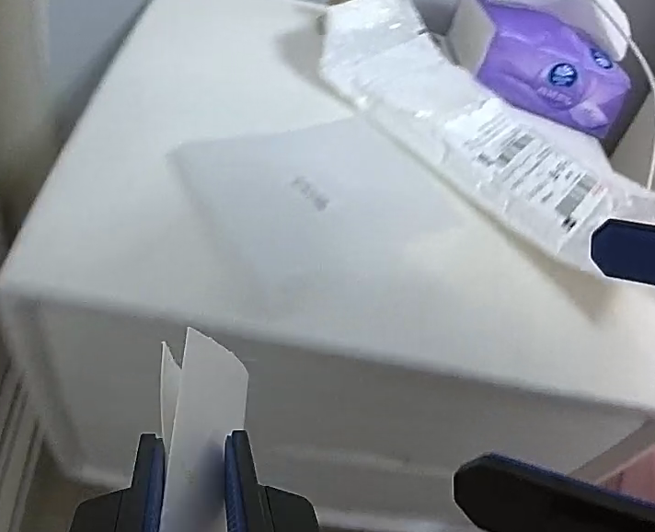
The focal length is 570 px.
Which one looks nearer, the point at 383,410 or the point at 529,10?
the point at 383,410

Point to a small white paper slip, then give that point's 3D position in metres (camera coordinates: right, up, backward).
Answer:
(199, 439), at (-0.027, -0.038, -0.117)

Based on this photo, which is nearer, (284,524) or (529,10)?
(284,524)

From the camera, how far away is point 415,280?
27.1 centimetres

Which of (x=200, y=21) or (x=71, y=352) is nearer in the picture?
(x=71, y=352)

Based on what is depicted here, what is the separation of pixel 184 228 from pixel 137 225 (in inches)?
0.85

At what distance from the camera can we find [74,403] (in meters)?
0.297

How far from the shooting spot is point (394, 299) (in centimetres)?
25.9

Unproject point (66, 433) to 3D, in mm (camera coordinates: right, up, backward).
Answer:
(-170, -112, -336)

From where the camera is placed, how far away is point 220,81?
13.36 inches

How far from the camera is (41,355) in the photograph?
0.823 ft

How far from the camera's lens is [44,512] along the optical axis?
0.590 metres

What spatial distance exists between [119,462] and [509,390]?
0.281 m

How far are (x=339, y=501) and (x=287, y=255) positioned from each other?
0.838ft

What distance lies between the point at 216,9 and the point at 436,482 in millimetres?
385

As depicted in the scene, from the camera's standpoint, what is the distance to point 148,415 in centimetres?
30.1

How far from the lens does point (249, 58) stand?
1.200 ft

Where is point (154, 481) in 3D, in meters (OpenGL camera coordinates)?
(-0.031, -0.040, -0.096)
